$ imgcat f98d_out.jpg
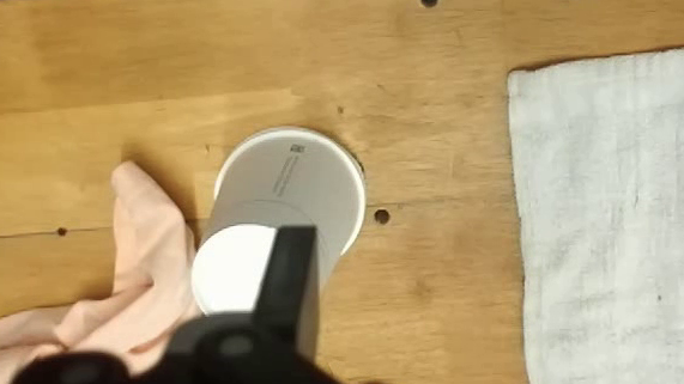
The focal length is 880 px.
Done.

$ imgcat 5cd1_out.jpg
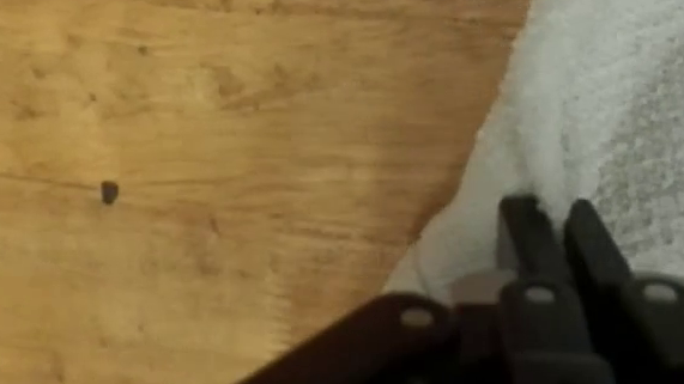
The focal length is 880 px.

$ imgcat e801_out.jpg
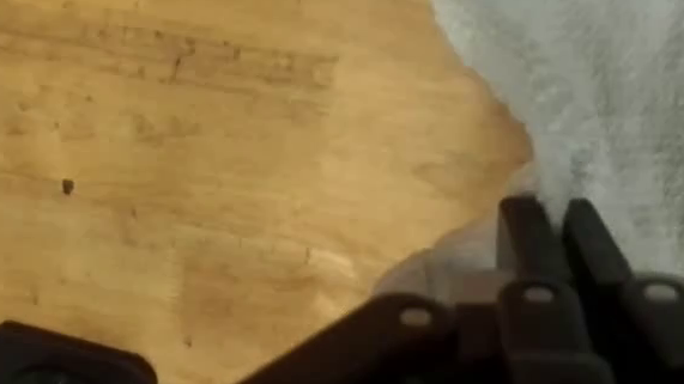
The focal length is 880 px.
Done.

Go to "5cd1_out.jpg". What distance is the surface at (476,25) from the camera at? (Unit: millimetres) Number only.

194

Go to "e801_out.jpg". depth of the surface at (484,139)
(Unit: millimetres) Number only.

294

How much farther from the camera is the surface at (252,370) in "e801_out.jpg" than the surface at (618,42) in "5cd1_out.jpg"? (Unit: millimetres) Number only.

192

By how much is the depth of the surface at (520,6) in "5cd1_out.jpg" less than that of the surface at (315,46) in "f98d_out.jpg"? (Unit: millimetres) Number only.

315

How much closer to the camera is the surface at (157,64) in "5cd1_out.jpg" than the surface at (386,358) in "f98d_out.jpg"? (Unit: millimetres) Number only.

357

